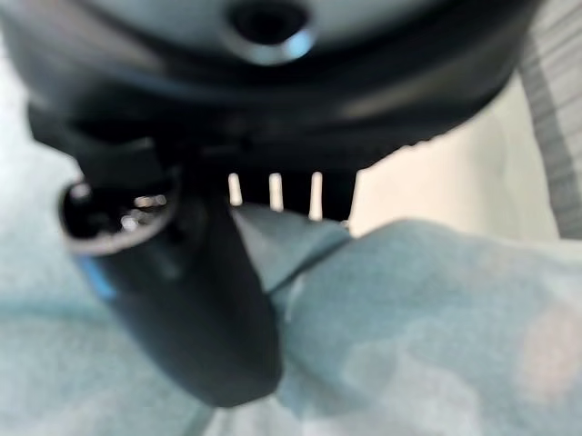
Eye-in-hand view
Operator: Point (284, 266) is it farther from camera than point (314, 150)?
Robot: Yes.
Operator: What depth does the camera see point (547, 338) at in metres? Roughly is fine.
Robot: It's 0.09 metres away.
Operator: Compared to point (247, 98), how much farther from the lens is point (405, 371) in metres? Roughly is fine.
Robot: My estimate is 0.05 metres.
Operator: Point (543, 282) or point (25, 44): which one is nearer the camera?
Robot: Point (25, 44) is nearer the lens.
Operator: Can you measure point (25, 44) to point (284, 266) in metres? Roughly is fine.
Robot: It comes to 0.08 metres.
